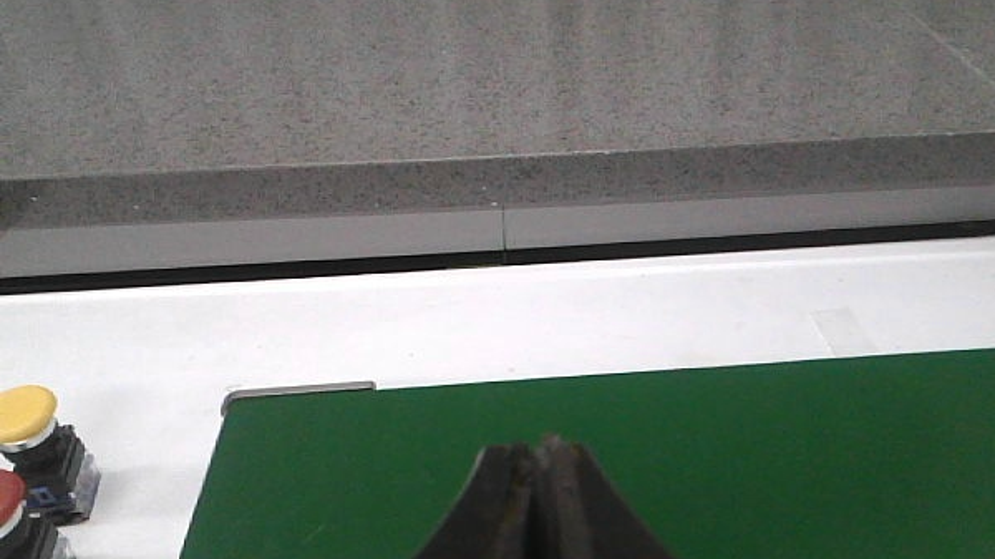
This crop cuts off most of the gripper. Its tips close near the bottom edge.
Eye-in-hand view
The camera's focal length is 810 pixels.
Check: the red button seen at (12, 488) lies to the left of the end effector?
Yep

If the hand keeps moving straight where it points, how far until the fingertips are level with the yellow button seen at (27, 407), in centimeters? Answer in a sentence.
The remaining forward travel before the fingers are even with the yellow button seen at (27, 407) is 28.2 cm.

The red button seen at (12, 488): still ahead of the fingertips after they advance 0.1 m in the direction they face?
Yep

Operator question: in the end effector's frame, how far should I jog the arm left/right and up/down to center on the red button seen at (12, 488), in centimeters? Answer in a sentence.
The alignment correction needed for the red button seen at (12, 488) in the gripper's frame is 23.6 cm left and 13.6 cm down.

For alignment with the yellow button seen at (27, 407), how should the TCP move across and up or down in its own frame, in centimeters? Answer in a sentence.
Aligning the claw with the yellow button seen at (27, 407) in the tool frame takes 25.2 cm left and 11.9 cm down.

